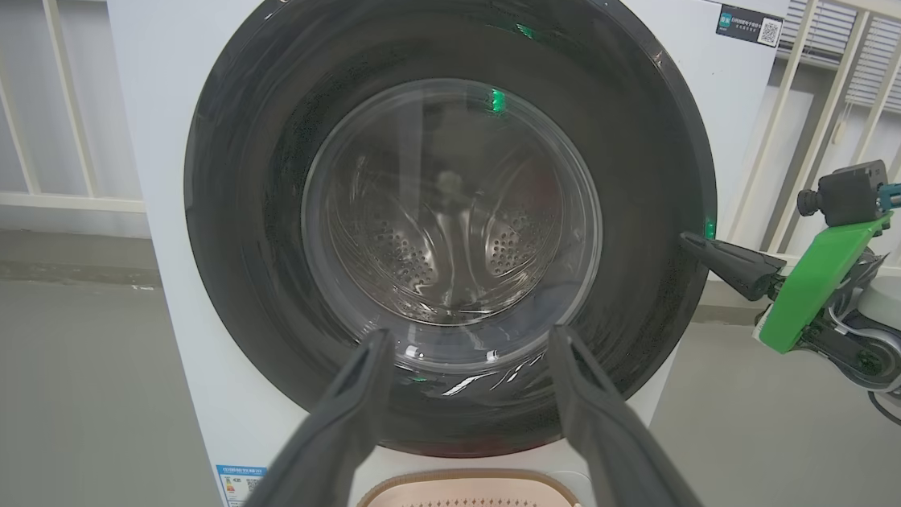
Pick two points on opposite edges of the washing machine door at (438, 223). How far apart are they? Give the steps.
True size ~ 46.6 cm
Edges: (187, 223), (710, 223)
Size in pixels = 710 - 187 = 523 px
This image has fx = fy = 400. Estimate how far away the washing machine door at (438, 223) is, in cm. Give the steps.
Distance = focal length * true size / size in pixels = 400 * 46.6 / 523 = 35.6 cm
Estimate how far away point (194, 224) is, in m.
0.340
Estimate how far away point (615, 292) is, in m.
0.407
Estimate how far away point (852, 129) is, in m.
1.364
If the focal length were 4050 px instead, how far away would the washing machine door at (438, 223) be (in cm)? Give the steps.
Distance = focal length * true size / size in pixels = 4050 * 46.6 / 523 = 360.9 cm
